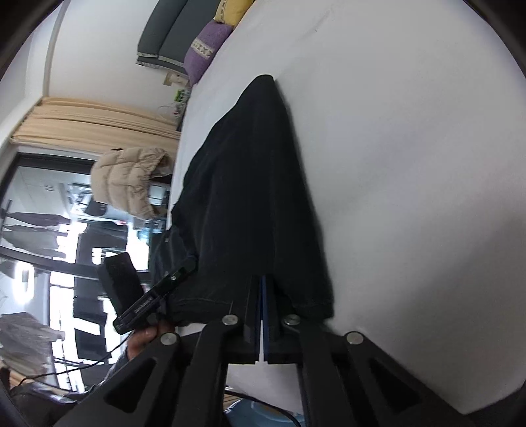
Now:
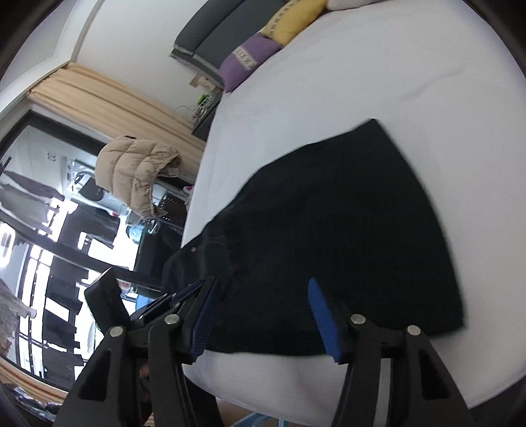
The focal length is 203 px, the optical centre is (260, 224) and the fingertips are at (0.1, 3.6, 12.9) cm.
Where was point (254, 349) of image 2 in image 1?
[208, 319]
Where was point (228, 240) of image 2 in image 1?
[178, 228]
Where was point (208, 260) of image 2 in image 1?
[174, 249]
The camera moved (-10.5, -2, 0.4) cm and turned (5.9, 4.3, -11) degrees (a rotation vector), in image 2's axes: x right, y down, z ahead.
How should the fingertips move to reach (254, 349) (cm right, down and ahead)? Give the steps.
In image 1: (208, 319)
Lens distortion: too large to triangulate
Depth by eye ≈ 19.3 cm
Right of the camera ≈ -0.7 cm
Down from the camera ≈ 13.8 cm
Offset = (right, down, depth) − fingertips = (-0.7, 13.8, 19.3) − (0.1, 3.6, 12.9) = (-0.8, 10.2, 6.4) cm
Between the fingers? no
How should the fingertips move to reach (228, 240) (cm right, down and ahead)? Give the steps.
In image 1: (178, 228)
Lens distortion: too large to triangulate
Depth by eye ≈ 29.3 cm
Right of the camera = (x − centre x) × depth / focal length = (228 − 260) × 29.3 / 203 = -4.6 cm
Down from the camera = (y − centre y) × depth / focal length = (240 − 224) × 29.3 / 203 = 2.3 cm
Offset = (right, down, depth) − fingertips = (-4.6, 2.3, 29.3) − (0.1, 3.6, 12.9) = (-4.7, -1.3, 16.4) cm
Between the fingers? no
